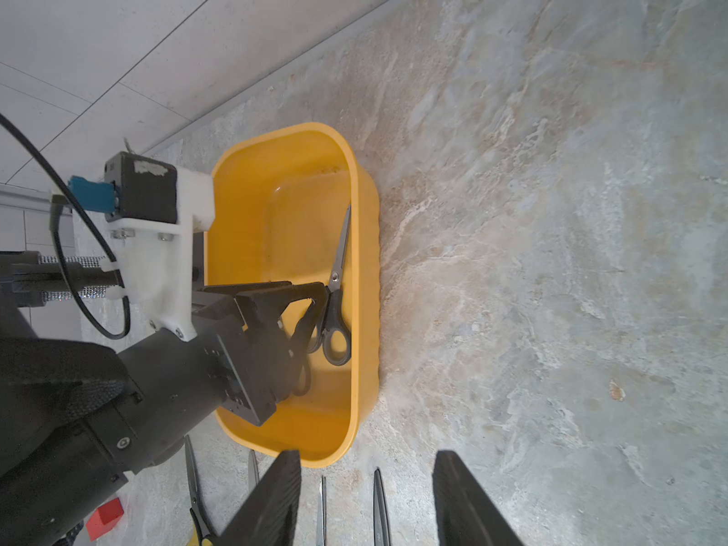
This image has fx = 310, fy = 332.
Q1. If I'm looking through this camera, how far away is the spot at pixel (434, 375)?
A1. About 25.6 centimeters

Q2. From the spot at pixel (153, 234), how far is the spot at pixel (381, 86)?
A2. About 22.0 centimeters

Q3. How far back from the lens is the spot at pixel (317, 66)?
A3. About 32.2 centimeters

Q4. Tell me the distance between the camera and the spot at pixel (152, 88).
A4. About 38.4 centimeters

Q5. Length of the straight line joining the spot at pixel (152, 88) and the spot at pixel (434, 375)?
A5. About 44.7 centimeters

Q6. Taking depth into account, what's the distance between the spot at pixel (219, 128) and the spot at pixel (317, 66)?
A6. About 15.5 centimeters

